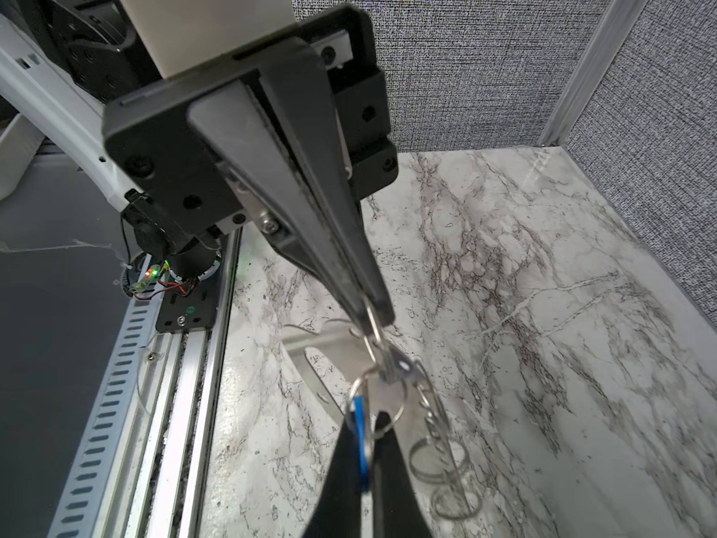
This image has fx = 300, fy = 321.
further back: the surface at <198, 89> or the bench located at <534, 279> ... the bench located at <534, 279>
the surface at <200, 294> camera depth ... 44 cm
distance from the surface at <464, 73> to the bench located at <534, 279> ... 42 cm
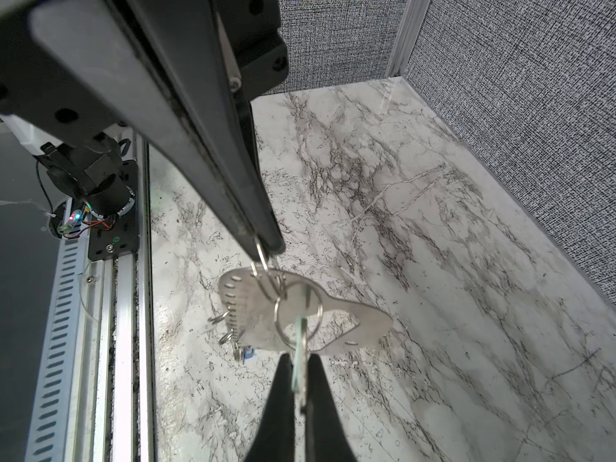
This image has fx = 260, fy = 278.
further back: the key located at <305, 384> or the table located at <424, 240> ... the table
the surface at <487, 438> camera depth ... 34 cm
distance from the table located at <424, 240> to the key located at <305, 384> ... 45 cm
